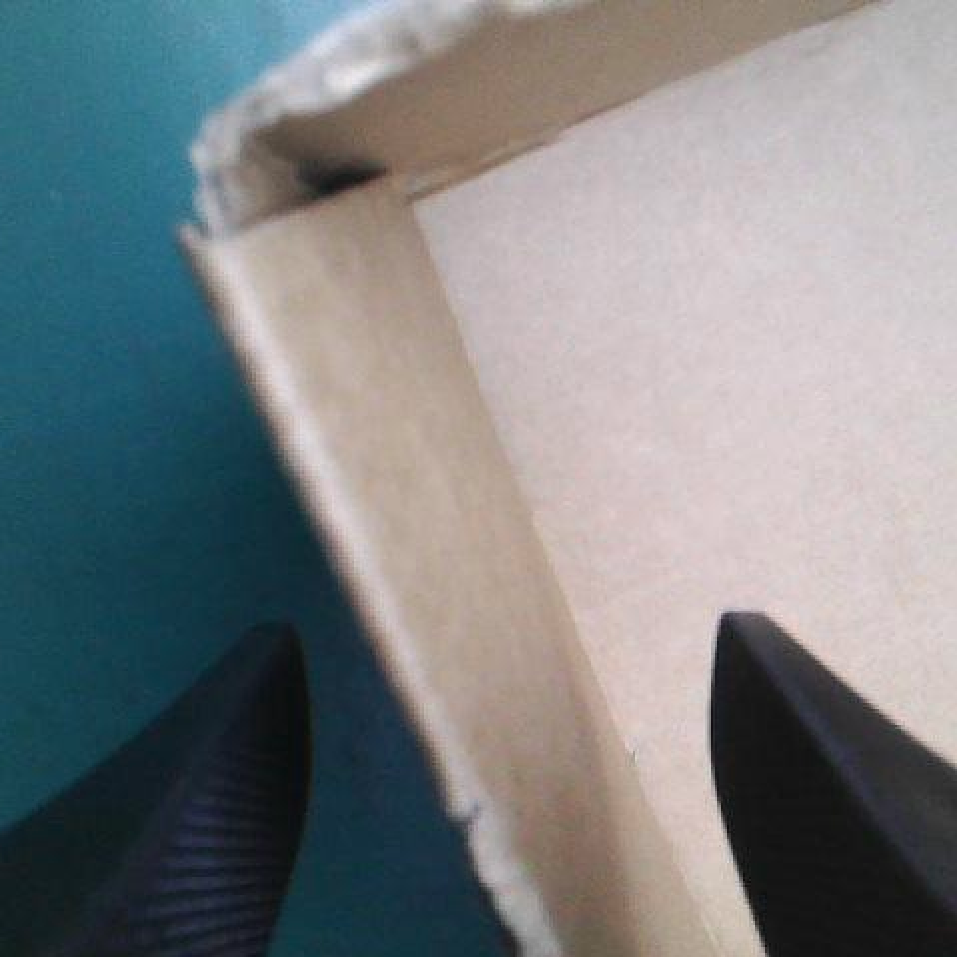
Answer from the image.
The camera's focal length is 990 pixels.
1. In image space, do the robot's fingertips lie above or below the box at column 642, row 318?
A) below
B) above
A) below
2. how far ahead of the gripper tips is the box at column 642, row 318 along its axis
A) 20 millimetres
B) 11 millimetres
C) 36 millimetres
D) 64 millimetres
D) 64 millimetres
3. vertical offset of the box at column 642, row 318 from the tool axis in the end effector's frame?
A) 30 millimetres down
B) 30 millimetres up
B) 30 millimetres up
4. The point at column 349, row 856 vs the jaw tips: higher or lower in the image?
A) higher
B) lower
B) lower
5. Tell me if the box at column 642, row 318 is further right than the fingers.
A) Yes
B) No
A) Yes
